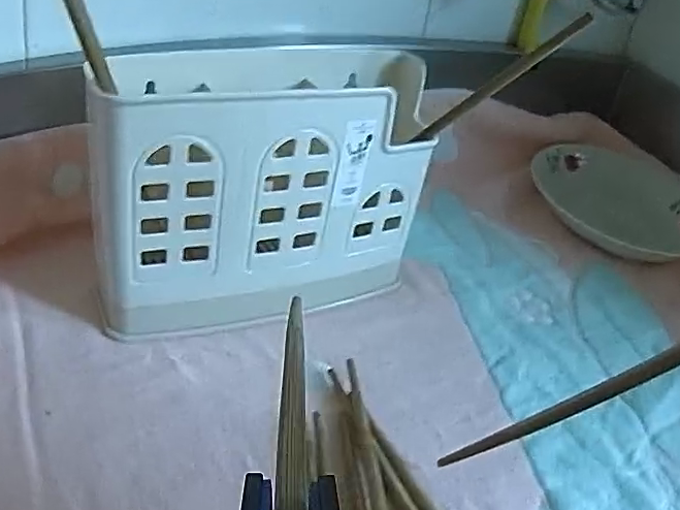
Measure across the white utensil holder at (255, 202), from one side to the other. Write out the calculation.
True size ≈ 15.4 cm
Edge pixels: (252, 48), (276, 315)
Apparent size = √((276 - 252)² + (315 - 48)²) = 268 px
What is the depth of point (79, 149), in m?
0.39
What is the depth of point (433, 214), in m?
0.50
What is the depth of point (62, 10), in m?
0.36
